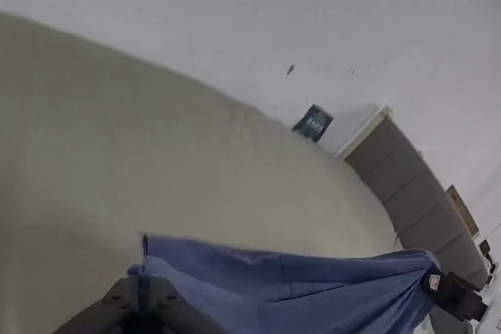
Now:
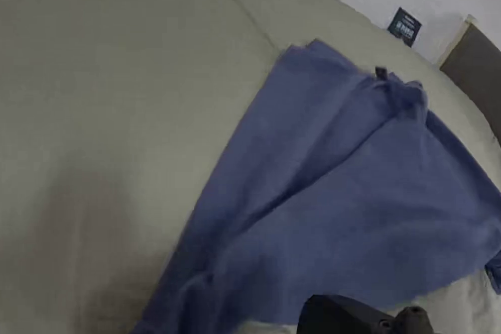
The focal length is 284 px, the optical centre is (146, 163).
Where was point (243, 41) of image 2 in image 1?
hidden
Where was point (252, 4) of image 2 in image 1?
[137, 207]
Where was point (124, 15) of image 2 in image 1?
out of view
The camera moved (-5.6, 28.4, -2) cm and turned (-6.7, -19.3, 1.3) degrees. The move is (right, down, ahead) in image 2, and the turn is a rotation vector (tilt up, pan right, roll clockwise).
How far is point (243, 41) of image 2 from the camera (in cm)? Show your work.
In image 1: hidden, so can't triangulate
Depth: about 31.3 cm
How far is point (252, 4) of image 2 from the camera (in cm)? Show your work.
In image 1: (137, 207)
Lens distortion: too large to triangulate
Depth: about 41.3 cm
